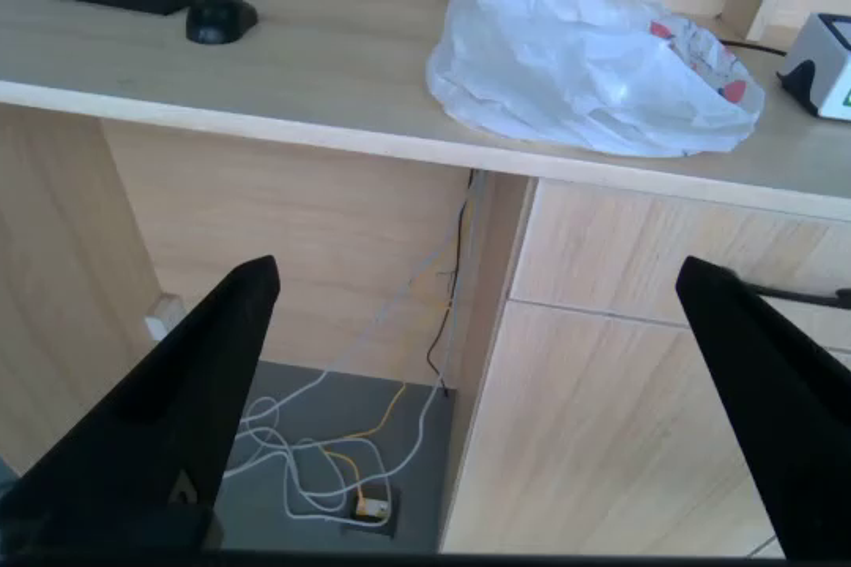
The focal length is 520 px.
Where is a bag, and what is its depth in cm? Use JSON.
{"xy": [587, 71], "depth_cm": 31.9}
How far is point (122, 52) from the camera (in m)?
0.451
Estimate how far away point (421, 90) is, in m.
0.447
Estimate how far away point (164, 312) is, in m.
1.171
